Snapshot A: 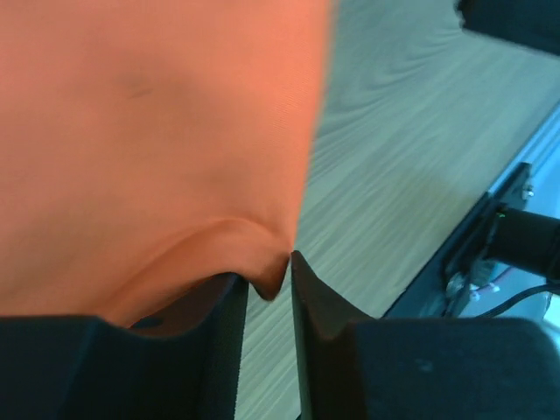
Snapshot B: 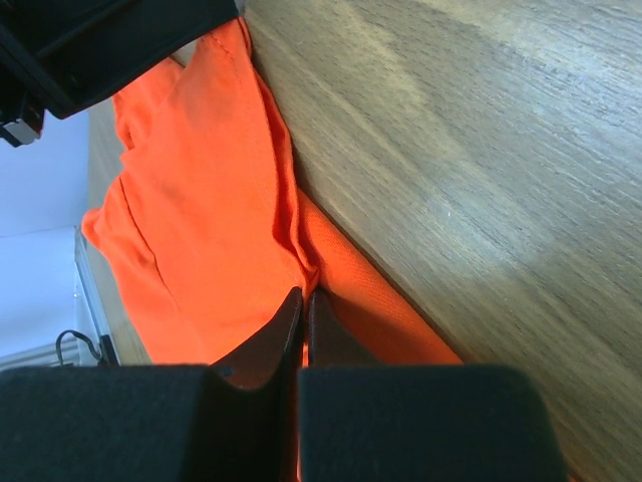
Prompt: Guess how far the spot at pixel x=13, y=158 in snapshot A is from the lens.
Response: 9.8 centimeters

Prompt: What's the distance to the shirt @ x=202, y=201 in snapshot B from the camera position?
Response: 20.5 centimeters

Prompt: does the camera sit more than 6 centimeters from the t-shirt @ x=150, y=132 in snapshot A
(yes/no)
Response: yes

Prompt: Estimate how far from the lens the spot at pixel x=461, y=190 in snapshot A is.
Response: 32.5 centimeters

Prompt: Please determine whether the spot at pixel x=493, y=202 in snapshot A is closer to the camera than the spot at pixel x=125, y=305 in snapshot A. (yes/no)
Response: no

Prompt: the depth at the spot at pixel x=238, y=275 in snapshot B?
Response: 18.7 centimeters

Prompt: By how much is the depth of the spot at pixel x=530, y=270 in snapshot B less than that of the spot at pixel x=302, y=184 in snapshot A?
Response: 9.1 centimeters

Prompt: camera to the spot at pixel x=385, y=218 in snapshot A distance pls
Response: 25.1 centimeters

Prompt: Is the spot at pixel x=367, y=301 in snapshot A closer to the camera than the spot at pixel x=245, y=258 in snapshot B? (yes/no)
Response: no

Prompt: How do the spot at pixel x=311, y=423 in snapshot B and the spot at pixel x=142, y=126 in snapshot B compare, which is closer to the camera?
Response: the spot at pixel x=311, y=423 in snapshot B

